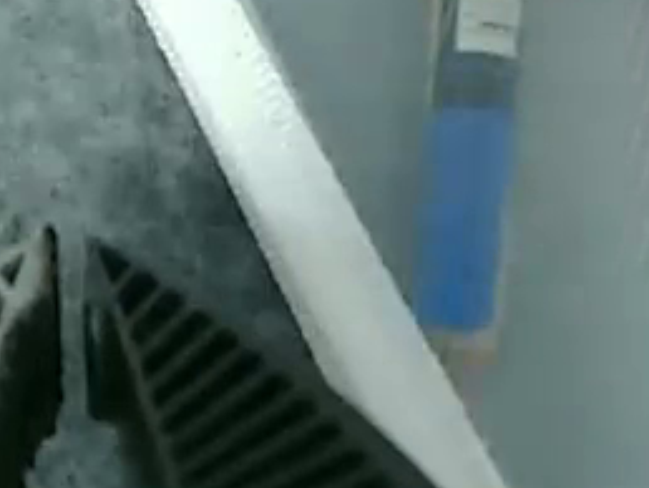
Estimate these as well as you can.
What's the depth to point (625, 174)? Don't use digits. Fifteen centimetres.
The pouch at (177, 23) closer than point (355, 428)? No.
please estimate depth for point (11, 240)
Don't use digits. Fourteen centimetres.
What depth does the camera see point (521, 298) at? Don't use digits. Fifteen centimetres.
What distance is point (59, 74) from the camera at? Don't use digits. Fourteen centimetres.
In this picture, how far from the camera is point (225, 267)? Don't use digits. Fourteen centimetres.
